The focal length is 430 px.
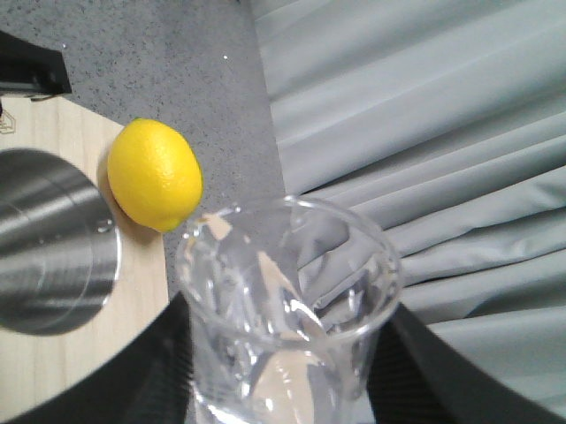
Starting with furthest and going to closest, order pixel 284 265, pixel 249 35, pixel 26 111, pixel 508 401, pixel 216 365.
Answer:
pixel 249 35, pixel 26 111, pixel 284 265, pixel 216 365, pixel 508 401

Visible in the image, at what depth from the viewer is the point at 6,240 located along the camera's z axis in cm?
10.8

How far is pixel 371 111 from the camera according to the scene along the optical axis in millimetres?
680

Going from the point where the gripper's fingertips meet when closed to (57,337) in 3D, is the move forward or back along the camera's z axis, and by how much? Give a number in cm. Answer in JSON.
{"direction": "forward", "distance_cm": 14.1}

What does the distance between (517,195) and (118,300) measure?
47.4 centimetres

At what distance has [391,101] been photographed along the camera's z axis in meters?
0.67

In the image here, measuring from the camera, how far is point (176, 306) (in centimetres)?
10.2

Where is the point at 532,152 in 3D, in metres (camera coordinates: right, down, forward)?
(0.308, -0.063, 0.547)

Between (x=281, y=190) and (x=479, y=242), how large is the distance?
0.30m

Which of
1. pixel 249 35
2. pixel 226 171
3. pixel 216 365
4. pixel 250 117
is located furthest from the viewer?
pixel 249 35

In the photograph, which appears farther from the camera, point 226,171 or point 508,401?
point 226,171

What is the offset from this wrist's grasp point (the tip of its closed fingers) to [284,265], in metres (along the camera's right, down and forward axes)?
(-0.001, -0.015, 0.002)

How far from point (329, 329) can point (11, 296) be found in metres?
0.08

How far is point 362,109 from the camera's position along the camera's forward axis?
0.70 metres

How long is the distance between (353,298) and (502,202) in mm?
508

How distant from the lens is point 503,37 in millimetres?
656

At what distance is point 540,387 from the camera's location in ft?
1.72

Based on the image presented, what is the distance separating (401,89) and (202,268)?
25.36 inches

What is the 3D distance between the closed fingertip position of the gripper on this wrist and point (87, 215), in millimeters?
63

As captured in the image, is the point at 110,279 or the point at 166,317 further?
the point at 110,279

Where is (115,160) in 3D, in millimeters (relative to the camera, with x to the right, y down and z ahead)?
(-122, -30, 310)

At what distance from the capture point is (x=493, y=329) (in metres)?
0.53

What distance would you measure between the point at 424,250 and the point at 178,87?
37.4 cm

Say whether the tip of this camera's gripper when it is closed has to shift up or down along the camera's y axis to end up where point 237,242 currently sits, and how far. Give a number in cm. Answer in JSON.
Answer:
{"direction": "up", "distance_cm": 2.1}

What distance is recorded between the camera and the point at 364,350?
0.311 ft

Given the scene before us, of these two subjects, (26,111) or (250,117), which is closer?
(26,111)

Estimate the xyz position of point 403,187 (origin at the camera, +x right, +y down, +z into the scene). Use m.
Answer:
(0.167, -0.021, 0.618)
